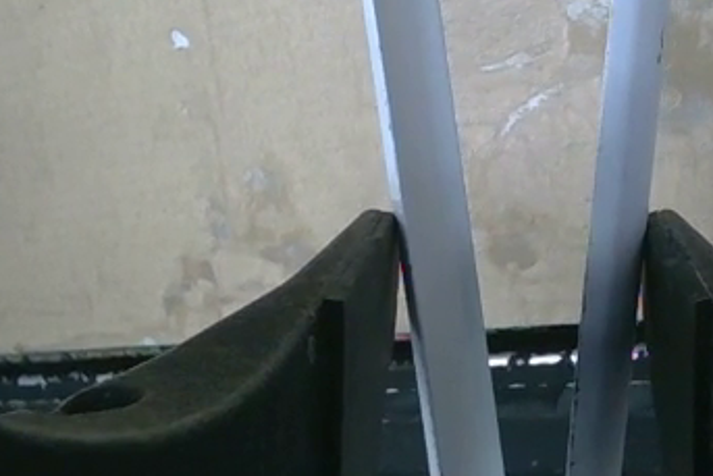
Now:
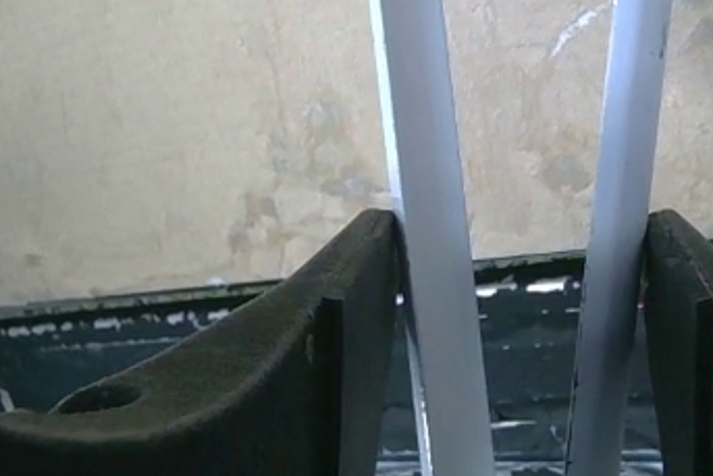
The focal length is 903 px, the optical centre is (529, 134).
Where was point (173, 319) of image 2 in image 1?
[102, 379]
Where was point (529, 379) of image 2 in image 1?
hidden
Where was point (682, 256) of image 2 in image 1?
on the gripper
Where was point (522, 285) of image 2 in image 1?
hidden
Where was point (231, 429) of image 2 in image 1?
on the gripper
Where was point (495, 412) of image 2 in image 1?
out of view
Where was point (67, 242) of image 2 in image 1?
out of view
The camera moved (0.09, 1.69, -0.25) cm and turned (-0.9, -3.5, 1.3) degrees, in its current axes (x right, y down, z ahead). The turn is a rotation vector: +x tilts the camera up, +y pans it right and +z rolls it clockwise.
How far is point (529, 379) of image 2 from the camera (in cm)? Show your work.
Same point in image 1: hidden, so can't triangulate
Depth by eye ≈ 27.0 cm
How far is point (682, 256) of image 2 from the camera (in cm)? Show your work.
Same point in image 1: it moves with the camera, so can't triangulate
Depth by eye ≈ 12.1 cm
